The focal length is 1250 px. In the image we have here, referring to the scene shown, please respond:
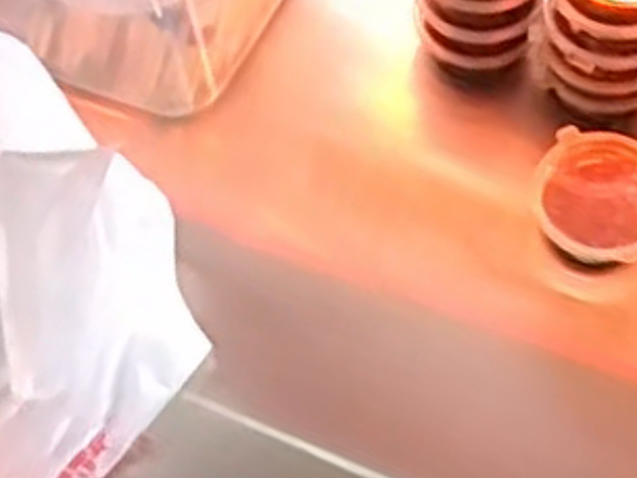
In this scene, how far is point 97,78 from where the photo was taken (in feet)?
2.101

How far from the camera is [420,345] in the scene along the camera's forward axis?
0.554 metres

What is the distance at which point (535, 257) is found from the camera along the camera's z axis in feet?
1.927

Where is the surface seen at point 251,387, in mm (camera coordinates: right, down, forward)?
(-28, 66, 565)

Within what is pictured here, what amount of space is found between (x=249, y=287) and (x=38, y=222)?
5.57 inches

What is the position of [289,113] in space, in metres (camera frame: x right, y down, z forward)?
(-0.014, -0.065, 0.648)

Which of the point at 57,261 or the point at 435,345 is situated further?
the point at 435,345

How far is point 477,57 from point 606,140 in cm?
8.8

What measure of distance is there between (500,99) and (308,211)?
0.119 meters

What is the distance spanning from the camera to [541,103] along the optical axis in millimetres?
631

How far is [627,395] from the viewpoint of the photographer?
21.30 inches

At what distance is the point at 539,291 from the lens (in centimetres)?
57.1

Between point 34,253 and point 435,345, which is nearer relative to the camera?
point 34,253

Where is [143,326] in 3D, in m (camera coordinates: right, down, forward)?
(-0.072, 0.036, 0.538)

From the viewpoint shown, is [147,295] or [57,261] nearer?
[57,261]

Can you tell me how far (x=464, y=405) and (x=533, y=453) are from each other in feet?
0.119

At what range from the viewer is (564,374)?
0.544m

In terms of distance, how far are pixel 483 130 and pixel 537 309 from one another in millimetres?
115

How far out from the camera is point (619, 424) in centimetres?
53.8

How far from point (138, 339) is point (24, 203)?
0.109 metres

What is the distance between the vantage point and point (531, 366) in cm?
54.6
